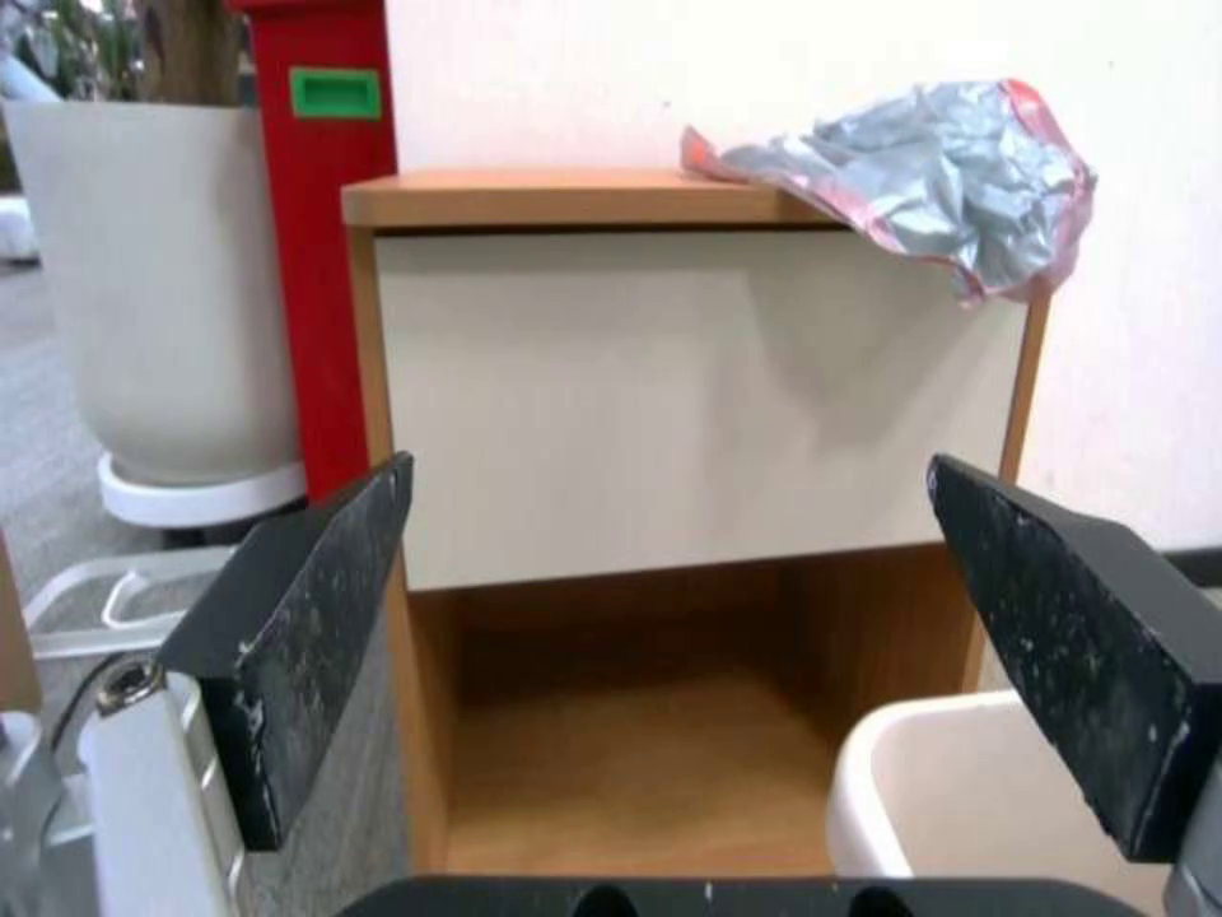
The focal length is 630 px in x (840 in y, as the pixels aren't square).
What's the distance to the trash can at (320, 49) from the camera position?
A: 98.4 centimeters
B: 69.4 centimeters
B
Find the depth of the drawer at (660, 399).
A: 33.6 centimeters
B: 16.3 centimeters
A
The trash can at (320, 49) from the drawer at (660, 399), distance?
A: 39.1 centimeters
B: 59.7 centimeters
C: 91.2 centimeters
B
